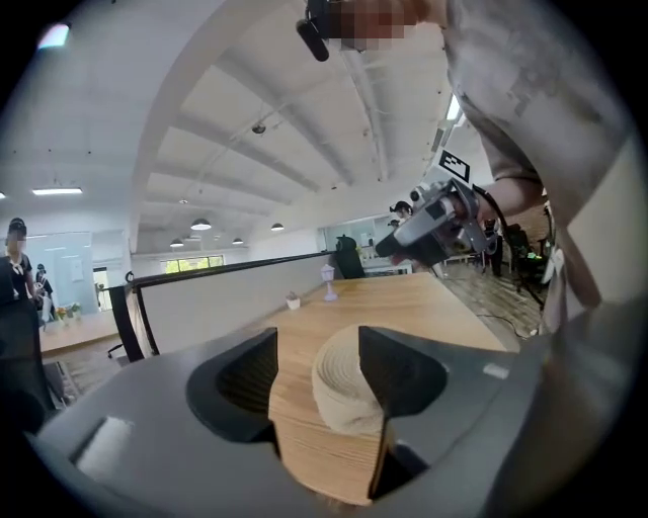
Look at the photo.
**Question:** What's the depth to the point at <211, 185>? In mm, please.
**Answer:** approx. 3763 millimeters

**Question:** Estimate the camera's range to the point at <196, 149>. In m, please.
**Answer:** approx. 2.419 meters

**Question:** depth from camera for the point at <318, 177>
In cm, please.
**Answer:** approx. 510.8 centimeters

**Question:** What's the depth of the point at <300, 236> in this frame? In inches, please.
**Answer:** approx. 229.3 inches

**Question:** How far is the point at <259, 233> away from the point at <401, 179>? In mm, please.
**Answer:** approx. 5991 millimeters

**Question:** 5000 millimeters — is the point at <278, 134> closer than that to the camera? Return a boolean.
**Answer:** true

